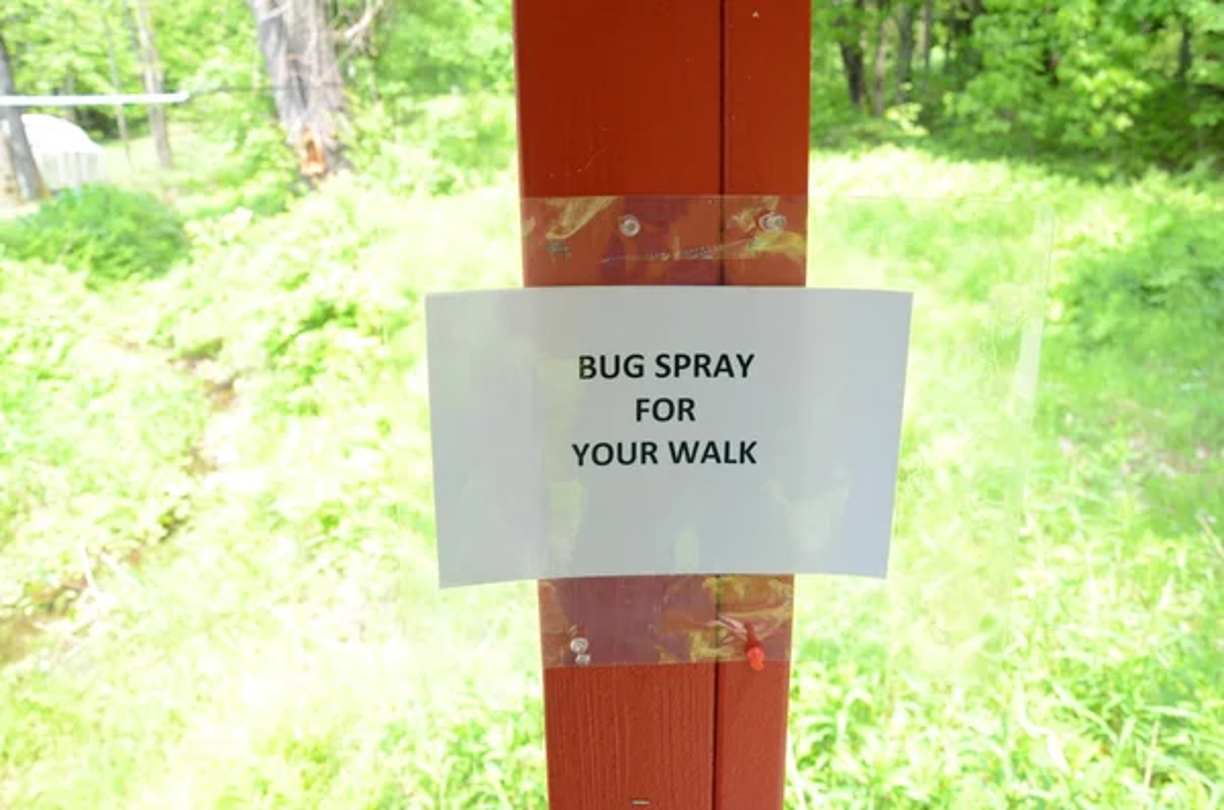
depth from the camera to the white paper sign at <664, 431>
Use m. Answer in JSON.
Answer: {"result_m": 0.57}
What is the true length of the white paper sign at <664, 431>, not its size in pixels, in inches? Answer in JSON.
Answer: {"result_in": 8}
